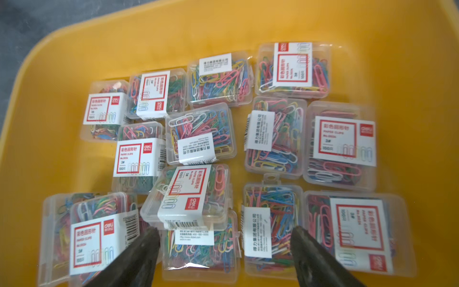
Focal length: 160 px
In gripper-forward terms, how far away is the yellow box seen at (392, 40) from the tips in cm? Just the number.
8.9
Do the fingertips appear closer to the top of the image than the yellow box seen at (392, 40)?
no
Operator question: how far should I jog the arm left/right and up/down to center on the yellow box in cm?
right: 13.4, then up: 9.9
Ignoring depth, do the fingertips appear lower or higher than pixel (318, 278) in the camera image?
higher
